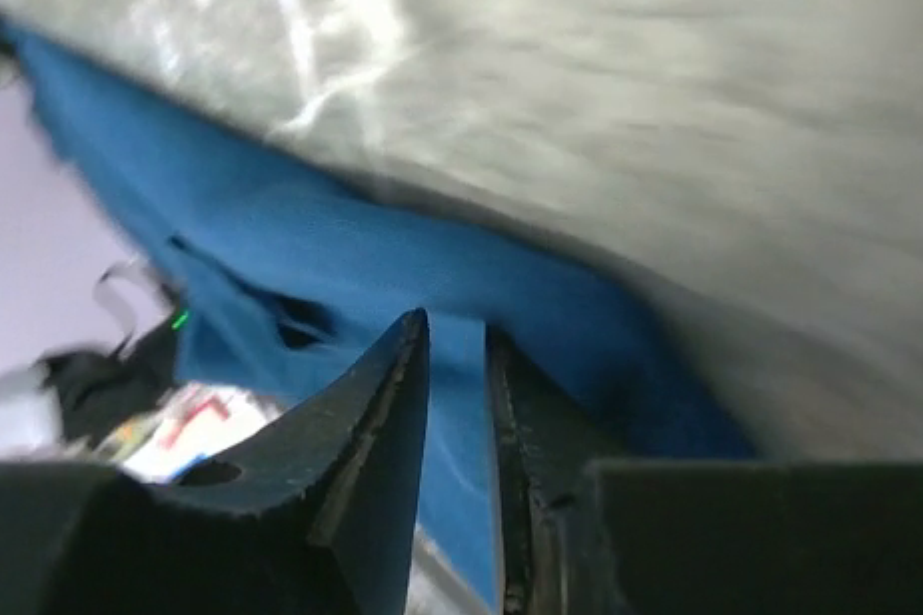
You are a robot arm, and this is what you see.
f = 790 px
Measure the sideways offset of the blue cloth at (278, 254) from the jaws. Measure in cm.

Left 4.4 centimetres.

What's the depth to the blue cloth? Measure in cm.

Roughly 19.0 centimetres.

